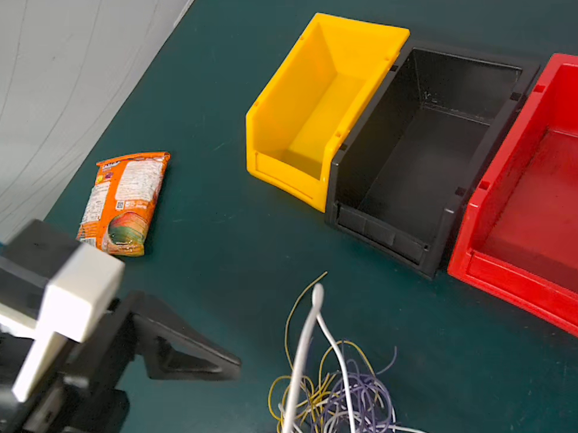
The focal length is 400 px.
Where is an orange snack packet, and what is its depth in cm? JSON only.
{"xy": [129, 176], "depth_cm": 57.6}
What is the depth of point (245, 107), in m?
0.574
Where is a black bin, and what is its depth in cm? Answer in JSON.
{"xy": [412, 159], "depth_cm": 42.9}
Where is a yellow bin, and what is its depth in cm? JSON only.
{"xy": [306, 110], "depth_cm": 48.8}
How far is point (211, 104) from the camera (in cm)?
60.9
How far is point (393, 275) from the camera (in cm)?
39.5
